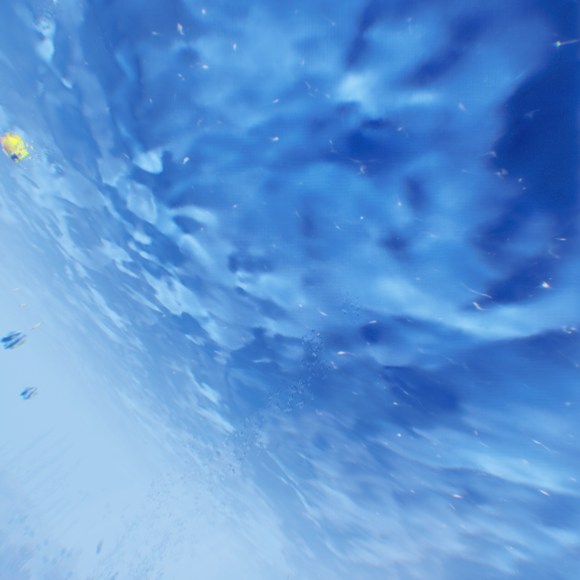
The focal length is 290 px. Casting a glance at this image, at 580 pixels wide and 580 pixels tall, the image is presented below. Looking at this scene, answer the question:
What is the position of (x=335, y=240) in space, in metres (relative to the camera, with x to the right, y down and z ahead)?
(1.25, -1.35, 7.91)

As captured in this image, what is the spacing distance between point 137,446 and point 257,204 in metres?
48.5

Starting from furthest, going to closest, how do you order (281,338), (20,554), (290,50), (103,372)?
(103,372) → (20,554) → (281,338) → (290,50)

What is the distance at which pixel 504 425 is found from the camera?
7785 millimetres

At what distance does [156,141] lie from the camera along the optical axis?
991 centimetres

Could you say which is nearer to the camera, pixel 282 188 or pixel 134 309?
pixel 282 188

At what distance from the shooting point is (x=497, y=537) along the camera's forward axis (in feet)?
32.9

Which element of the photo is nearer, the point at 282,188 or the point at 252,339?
the point at 282,188

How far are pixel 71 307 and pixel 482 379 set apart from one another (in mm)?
31186

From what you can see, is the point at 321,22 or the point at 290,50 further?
the point at 290,50

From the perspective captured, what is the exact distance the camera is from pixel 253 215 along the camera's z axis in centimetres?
910

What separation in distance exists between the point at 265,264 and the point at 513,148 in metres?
6.90

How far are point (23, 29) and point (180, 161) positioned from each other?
8588 mm

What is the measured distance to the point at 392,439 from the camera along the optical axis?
10.6m

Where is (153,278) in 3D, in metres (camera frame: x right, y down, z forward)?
(-6.97, -0.58, 14.82)

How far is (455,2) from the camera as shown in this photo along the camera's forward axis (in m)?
4.63

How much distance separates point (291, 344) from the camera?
36.7 feet

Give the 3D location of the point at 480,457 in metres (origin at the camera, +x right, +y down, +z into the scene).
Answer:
(5.75, 5.04, 8.73)

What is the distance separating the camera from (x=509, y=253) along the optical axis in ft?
19.2

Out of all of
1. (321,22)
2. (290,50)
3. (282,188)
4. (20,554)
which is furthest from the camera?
(20,554)

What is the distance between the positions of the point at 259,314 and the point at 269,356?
220 cm

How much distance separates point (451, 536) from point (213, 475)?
2200 centimetres

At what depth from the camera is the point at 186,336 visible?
16.0 m
